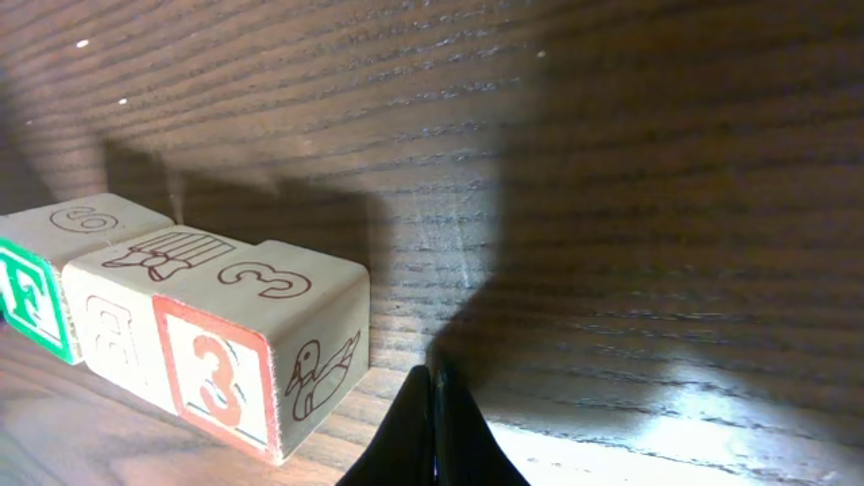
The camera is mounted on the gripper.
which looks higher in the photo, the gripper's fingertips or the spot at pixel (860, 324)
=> the spot at pixel (860, 324)
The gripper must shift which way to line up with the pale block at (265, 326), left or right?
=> left
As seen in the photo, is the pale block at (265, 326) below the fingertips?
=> no
